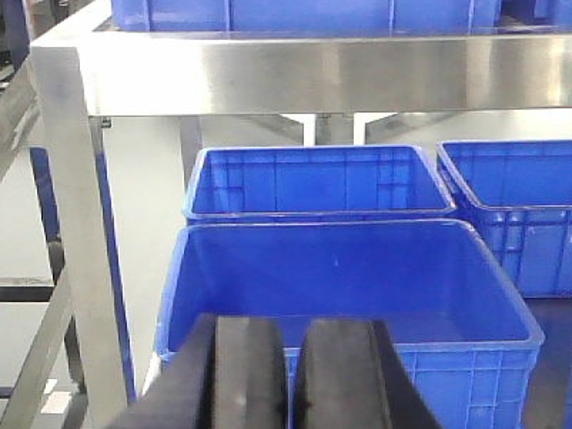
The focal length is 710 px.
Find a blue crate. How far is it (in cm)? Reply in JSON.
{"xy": [425, 277], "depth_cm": 104.9}
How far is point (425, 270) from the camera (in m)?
1.045
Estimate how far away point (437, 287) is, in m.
1.053
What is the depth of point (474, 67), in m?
0.552
